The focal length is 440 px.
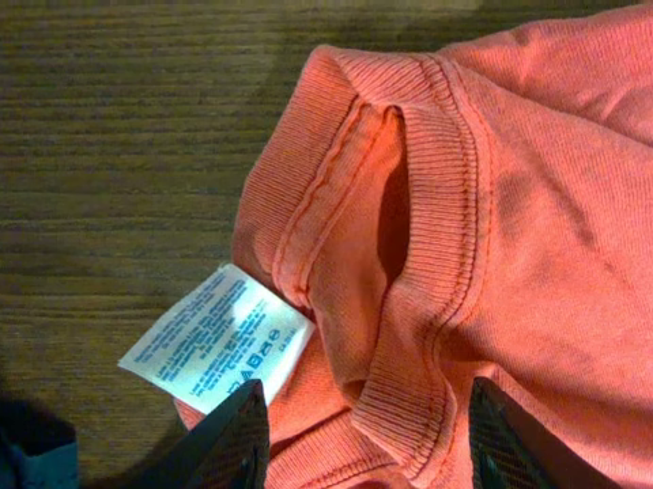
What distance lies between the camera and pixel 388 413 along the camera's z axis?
0.11 meters

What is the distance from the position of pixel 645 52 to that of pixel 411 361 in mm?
101

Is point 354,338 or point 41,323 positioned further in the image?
point 41,323

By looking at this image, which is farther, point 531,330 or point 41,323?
point 41,323

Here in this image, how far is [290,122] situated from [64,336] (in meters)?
0.10

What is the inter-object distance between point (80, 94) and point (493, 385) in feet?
0.43

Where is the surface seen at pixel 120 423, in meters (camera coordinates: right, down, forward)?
(-0.064, 0.056, 0.144)

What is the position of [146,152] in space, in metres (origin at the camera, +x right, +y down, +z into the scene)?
(-0.050, -0.026, 0.130)

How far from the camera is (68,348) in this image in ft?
0.47

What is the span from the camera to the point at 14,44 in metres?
0.13

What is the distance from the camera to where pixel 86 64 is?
5.05 inches

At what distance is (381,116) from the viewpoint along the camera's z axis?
0.372 ft

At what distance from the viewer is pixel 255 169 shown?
4.79 inches

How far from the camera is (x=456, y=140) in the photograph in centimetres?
10.9

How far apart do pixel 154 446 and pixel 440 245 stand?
0.356 ft

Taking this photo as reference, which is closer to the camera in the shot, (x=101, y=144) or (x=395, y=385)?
(x=395, y=385)

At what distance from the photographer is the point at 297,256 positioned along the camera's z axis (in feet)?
0.39

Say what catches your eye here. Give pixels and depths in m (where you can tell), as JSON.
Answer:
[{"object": "collar", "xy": [438, 204], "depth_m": 0.112}, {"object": "white tag", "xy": [214, 338]}]
